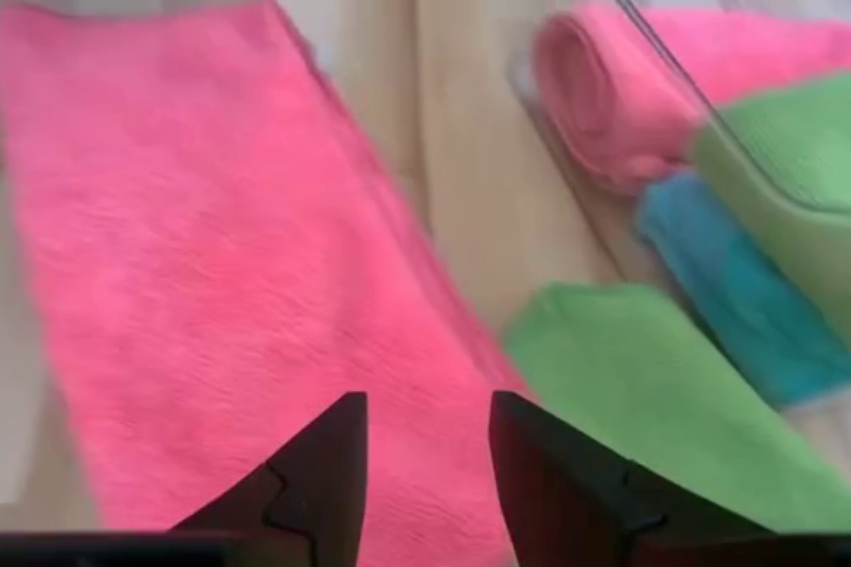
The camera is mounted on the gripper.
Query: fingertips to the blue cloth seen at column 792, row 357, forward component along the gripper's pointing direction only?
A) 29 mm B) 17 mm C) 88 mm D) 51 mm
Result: C
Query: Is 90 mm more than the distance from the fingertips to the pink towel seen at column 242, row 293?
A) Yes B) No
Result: B
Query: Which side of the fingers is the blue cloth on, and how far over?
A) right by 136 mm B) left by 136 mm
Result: A
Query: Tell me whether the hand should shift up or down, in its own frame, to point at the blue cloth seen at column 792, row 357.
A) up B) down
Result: B
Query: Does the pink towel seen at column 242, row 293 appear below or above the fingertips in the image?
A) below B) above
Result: B
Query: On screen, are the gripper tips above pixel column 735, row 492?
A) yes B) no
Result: A
